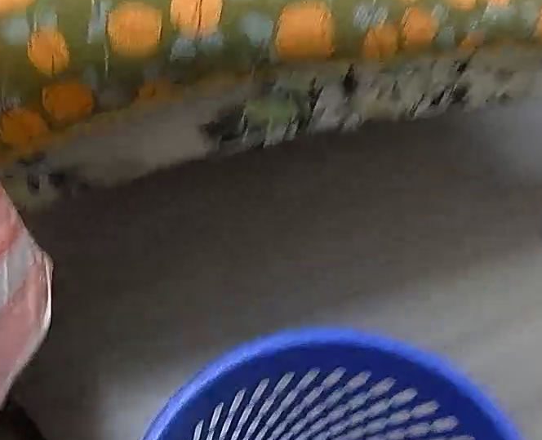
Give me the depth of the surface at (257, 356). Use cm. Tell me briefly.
The depth is 29.5 centimeters.
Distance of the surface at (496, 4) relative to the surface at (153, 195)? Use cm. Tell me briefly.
They're about 53.2 centimeters apart.
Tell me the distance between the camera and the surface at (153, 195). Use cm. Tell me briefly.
Its depth is about 74.7 centimeters.
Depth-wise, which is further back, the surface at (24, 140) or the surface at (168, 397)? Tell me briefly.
The surface at (168, 397) is deeper.
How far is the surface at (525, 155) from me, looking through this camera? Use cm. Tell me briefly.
It's 90.2 centimeters away.
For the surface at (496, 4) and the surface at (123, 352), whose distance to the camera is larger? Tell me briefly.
The surface at (123, 352) is deeper.
